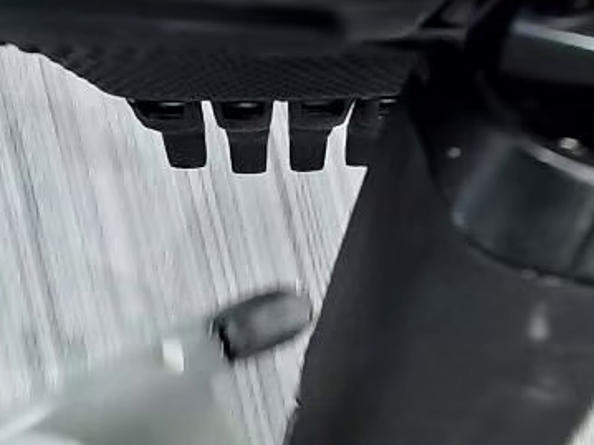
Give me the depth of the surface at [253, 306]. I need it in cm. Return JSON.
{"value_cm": 58.8}
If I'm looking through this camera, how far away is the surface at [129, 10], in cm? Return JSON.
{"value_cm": 5.4}
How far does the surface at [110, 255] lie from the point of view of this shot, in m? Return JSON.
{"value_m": 0.587}
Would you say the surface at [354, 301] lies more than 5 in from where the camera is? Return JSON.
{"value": false}
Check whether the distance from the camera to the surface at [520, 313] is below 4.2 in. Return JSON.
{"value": true}
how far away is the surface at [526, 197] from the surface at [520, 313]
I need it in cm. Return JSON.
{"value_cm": 1.3}
